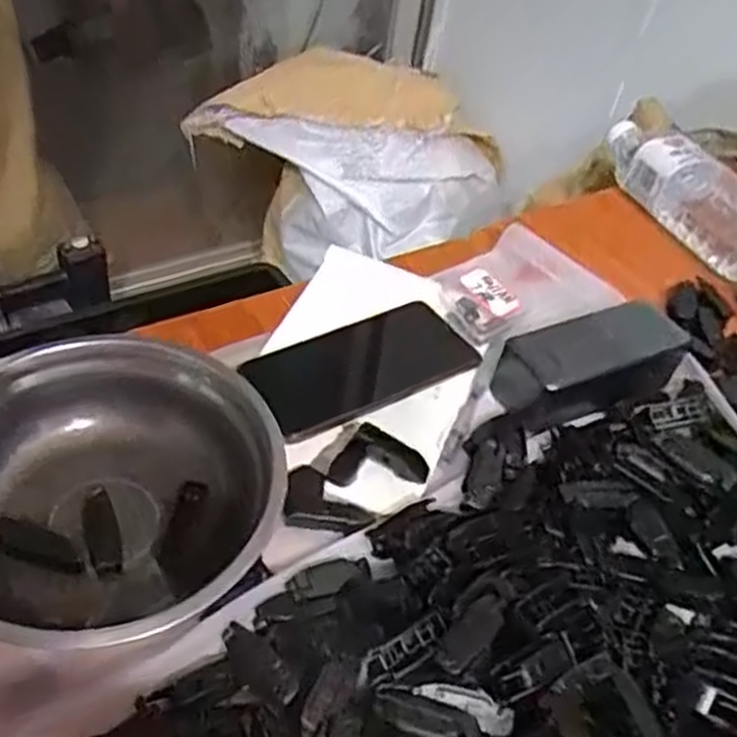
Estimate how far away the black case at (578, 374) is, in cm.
54.1
